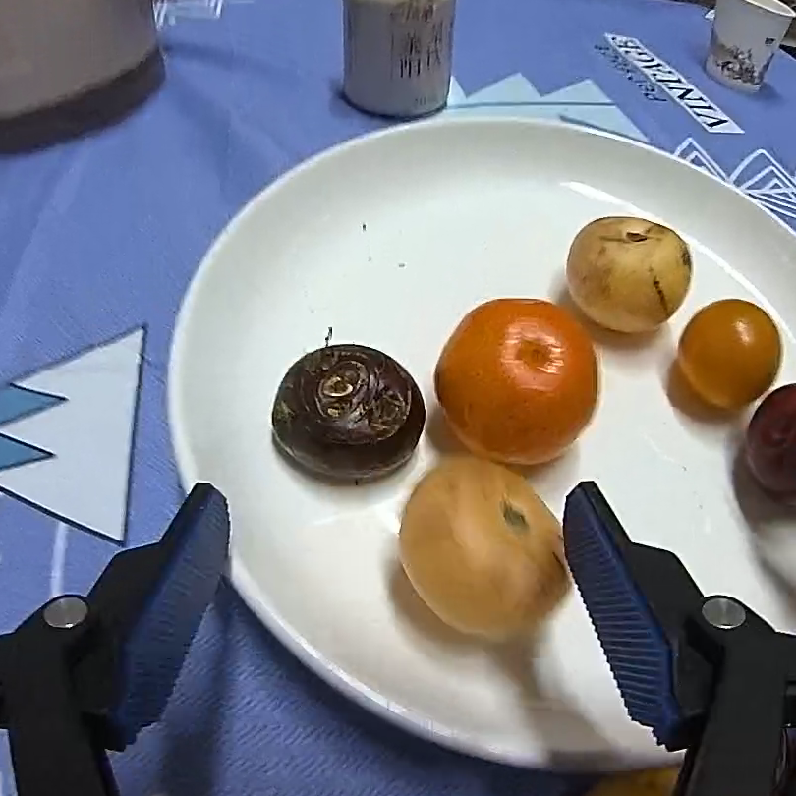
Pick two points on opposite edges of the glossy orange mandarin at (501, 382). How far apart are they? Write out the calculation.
Physical span ≈ 4.7 cm
Edge pixels: (434, 382), (599, 382)
Span in pixels = 599 - 434 = 165 px
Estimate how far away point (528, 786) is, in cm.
12.2
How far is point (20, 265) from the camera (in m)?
0.247
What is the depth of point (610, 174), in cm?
26.2
